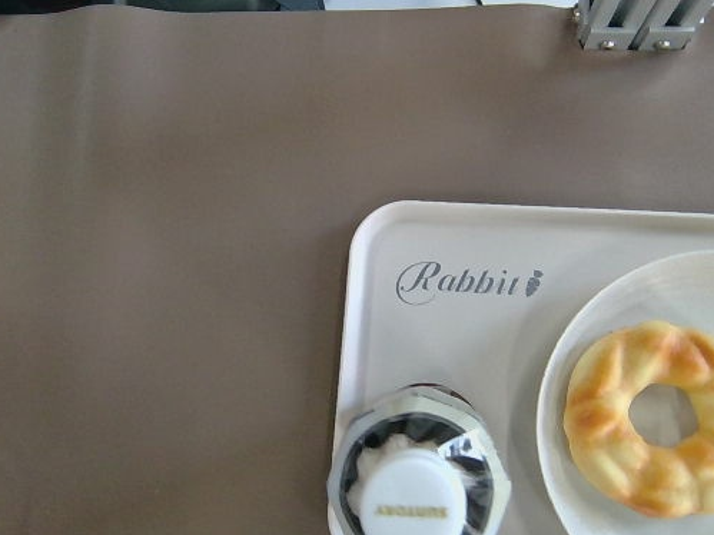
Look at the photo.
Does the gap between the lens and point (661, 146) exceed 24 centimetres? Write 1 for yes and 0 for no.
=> 1
